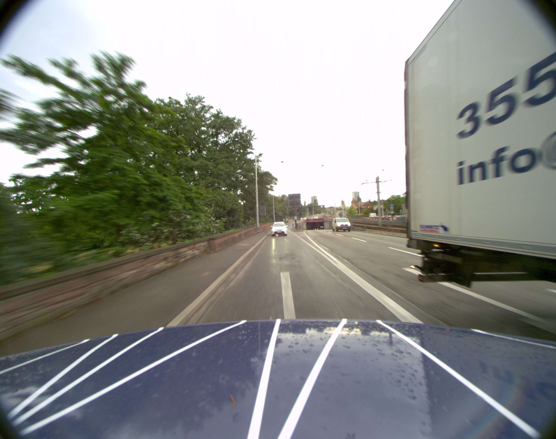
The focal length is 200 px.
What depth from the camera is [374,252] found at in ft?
27.8

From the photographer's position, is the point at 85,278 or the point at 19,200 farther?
the point at 19,200

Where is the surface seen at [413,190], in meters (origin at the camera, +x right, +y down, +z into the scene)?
(2.09, -0.49, 3.05)

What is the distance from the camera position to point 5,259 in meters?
4.40

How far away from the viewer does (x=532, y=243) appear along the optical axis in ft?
5.23

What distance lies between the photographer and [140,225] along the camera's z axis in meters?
8.41

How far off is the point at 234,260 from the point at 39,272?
5.14 metres

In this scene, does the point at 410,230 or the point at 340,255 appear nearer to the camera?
the point at 410,230

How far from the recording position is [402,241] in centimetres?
340

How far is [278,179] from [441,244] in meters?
64.9

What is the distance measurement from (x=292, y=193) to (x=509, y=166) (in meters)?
47.0

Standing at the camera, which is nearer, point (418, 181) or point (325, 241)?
point (418, 181)

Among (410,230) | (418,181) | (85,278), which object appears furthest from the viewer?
(85,278)

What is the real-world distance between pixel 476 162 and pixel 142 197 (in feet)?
32.5

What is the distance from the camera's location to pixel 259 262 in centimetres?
804

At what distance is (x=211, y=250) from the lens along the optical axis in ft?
32.7

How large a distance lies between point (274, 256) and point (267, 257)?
1.54 ft

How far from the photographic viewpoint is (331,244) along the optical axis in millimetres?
11902

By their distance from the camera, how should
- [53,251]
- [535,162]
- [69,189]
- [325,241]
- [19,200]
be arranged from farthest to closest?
[19,200] > [325,241] > [69,189] > [53,251] > [535,162]

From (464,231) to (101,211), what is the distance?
35.4 ft

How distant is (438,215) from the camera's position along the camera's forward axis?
2.55 metres

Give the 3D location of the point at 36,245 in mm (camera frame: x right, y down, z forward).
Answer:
(-5794, 561, 4670)

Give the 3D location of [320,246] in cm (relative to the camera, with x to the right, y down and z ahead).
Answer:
(240, 144, 1141)
